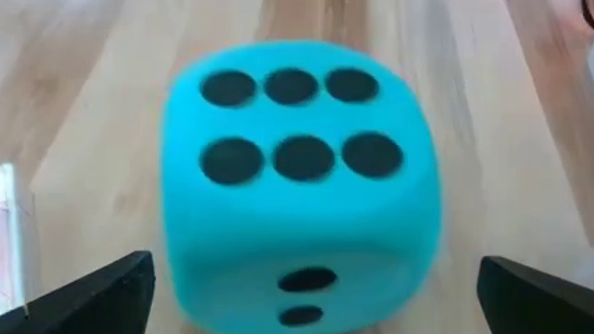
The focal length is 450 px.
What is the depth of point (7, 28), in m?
0.279
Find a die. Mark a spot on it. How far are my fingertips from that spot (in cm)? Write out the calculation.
Where the fingertips would meet: pixel (320, 272), depth ≈ 10.9 cm
Die: pixel (301, 186), depth ≈ 11.4 cm
Forward = object depth − fingertip depth = 11.4 − 10.9 = 0.5 cm
Right of the fingertips ≈ -0.4 cm
Down from the fingertips ≈ -2.1 cm
Distance = √(forward² + right² + down²) = √(0.5² + (-0.4)² + (-2.1)²) = 2.2 cm
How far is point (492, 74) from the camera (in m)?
0.274
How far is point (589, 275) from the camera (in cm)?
19.5
